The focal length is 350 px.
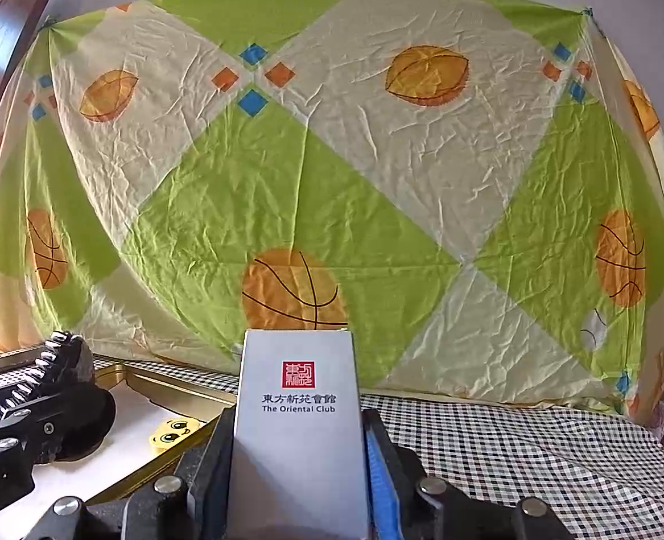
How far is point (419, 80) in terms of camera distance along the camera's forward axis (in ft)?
1.56

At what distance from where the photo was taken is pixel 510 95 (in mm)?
465

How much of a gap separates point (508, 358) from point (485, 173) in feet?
0.88

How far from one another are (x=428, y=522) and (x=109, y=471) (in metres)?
0.29

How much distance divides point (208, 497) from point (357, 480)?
0.142 feet

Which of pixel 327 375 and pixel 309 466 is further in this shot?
pixel 327 375

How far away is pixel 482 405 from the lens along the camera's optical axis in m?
0.46

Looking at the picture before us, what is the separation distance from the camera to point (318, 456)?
0.09 metres

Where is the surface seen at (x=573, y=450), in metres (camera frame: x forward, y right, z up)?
(0.324, 0.319, -0.209)

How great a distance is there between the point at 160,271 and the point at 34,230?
0.33m

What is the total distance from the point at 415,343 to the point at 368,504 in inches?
15.96

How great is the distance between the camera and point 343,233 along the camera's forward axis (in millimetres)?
479

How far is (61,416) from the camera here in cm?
10.2

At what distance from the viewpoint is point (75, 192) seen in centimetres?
52.8

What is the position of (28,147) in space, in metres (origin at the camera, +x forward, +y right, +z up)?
(0.515, -0.641, 0.310)

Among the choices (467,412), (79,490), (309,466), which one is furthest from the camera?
(467,412)

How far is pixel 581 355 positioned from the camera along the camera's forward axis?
0.45 meters

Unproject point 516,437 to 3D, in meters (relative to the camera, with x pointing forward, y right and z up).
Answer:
(0.362, 0.240, -0.198)

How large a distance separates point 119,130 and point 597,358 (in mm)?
893

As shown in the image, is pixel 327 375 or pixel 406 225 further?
pixel 406 225

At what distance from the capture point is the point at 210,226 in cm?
49.2

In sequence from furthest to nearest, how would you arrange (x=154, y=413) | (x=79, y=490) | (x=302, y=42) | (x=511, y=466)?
(x=302, y=42), (x=154, y=413), (x=511, y=466), (x=79, y=490)

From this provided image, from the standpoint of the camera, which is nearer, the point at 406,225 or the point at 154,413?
the point at 154,413
